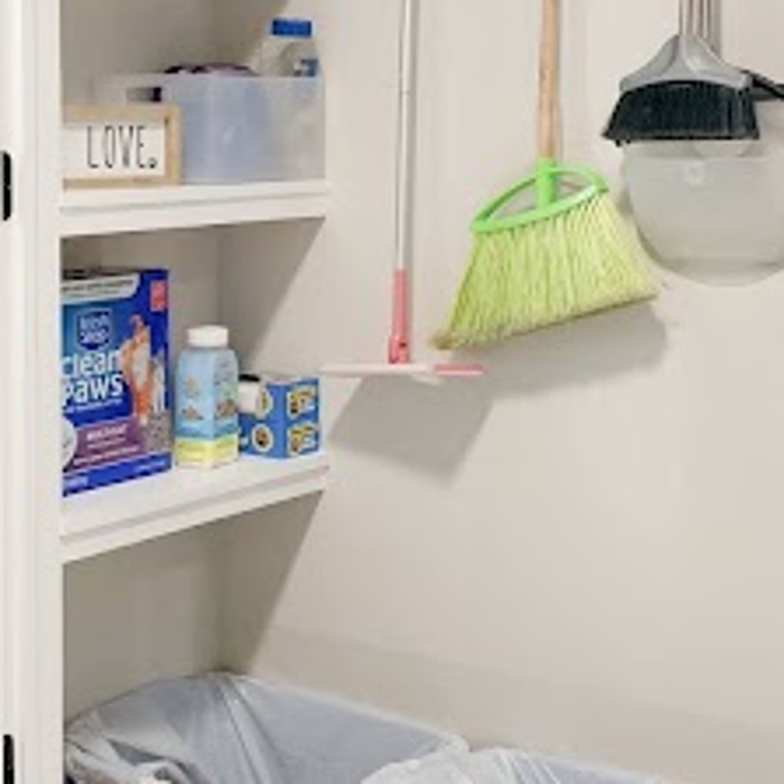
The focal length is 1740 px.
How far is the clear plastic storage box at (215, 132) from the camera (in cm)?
259.6
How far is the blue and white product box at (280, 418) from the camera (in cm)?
265.2
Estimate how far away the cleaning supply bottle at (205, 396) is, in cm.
258.6
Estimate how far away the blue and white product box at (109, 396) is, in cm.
249.2
